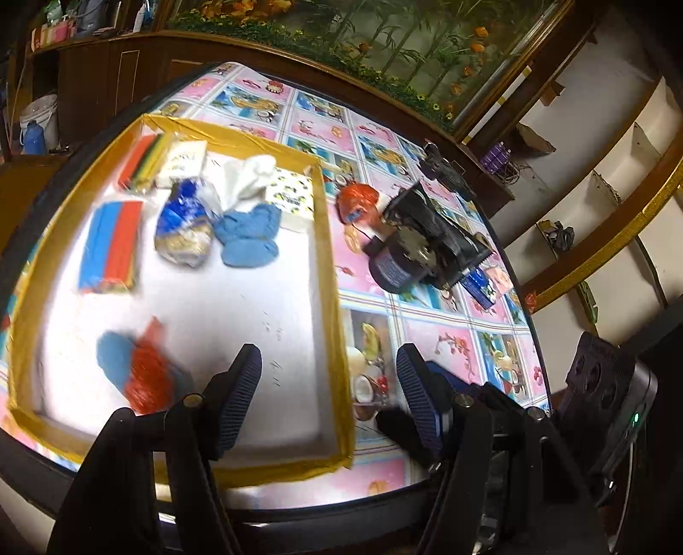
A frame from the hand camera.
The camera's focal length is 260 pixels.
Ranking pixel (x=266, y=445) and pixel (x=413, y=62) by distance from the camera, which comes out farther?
pixel (x=413, y=62)
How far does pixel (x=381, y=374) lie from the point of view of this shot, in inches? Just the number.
9.0
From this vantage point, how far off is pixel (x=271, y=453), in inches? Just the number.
5.9
